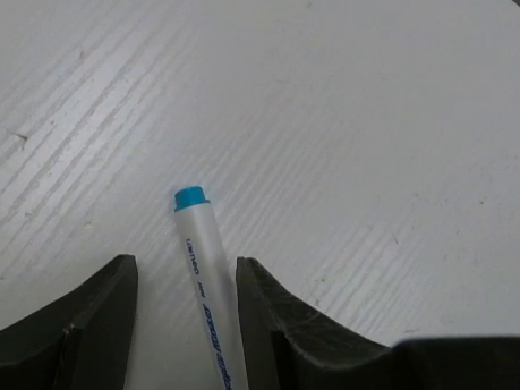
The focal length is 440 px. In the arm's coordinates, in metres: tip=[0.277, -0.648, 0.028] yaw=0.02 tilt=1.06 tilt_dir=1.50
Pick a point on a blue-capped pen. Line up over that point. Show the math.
Blue-capped pen: pixel (215, 324)
Spot straight below the gripper: (184, 265)
Error right in the picture ~ 0.010 m
Error up in the picture ~ -0.019 m
Picture right, in the arm's axes = (cos(yaw), sin(yaw)) = (cos(0.02), sin(0.02)) = (1.000, 0.020)
Picture up, in the arm's axes = (-sin(yaw), cos(yaw)) = (-0.020, 1.000)
Move = error right * picture right + error up * picture up = 0.010 * (1.000, 0.020) + (-0.019) * (-0.020, 1.000) = (0.010, -0.019) m
New position = tip + move = (0.277, -0.648) + (0.010, -0.019) = (0.287, -0.667) m
Length of the move = sqrt(0.010**2 + (-0.019)**2) = 0.021 m
Lined up before moving (within 0.02 m)? 0.021 >= 0.02, so no
